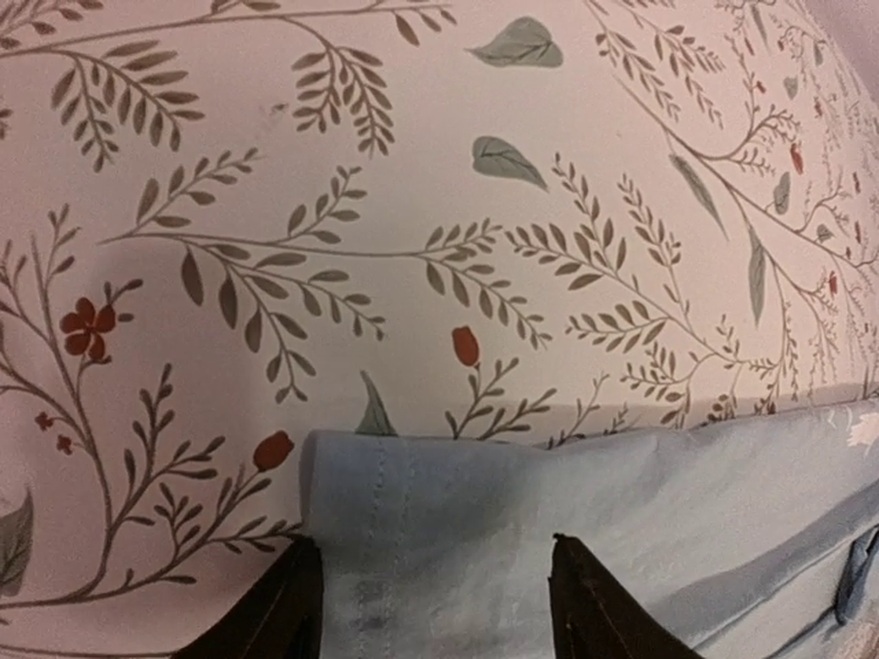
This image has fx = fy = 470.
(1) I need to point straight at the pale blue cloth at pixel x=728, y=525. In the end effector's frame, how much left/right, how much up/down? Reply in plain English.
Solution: Move 11.8 centimeters to the right and 5.2 centimeters down.
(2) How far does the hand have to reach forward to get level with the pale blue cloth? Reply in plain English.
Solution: About 4.0 centimeters.
